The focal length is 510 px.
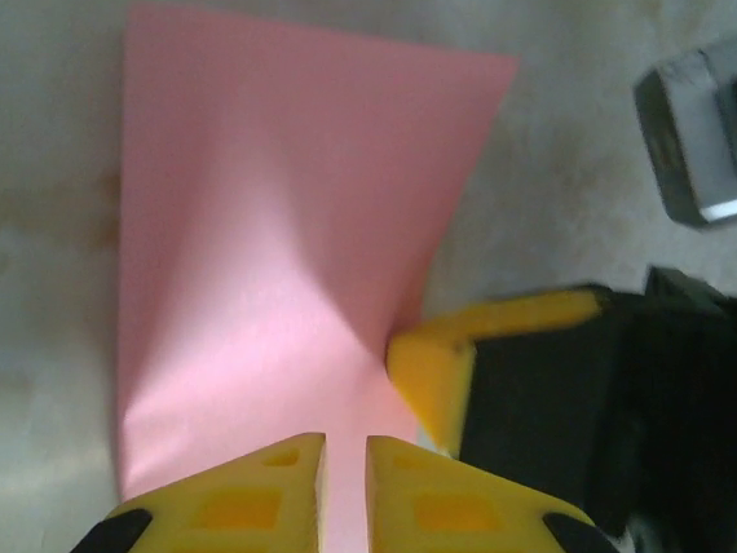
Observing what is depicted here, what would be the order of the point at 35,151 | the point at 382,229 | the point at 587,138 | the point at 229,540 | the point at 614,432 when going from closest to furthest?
the point at 229,540
the point at 35,151
the point at 614,432
the point at 382,229
the point at 587,138

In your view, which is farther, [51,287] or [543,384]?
[543,384]

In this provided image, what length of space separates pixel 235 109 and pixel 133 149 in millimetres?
26

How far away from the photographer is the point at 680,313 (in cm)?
12.2

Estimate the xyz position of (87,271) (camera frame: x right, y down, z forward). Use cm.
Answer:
(-6.0, -0.1, 10.5)

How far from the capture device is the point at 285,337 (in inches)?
5.49

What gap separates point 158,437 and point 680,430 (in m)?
0.126

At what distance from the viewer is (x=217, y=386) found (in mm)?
130

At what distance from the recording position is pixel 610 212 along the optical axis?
0.237m

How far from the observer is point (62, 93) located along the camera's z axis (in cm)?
9.6

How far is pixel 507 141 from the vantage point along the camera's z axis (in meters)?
0.182

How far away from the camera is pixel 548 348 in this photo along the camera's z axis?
0.125 metres

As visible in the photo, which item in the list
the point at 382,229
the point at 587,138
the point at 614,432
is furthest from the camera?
the point at 587,138

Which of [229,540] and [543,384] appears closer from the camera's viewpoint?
[229,540]

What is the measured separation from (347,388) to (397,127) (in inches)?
3.15

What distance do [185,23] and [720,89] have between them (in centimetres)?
11.6

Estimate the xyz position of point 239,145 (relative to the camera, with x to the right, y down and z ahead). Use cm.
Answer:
(-3.1, -3.1, 12.0)

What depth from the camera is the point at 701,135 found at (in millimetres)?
115

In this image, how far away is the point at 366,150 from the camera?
0.144m

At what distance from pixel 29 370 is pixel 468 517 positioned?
91mm

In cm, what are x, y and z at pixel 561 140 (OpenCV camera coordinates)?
(7.6, -5.3, 20.2)

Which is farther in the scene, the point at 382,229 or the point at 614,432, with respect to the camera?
the point at 382,229

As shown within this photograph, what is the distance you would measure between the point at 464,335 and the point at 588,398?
0.034 metres
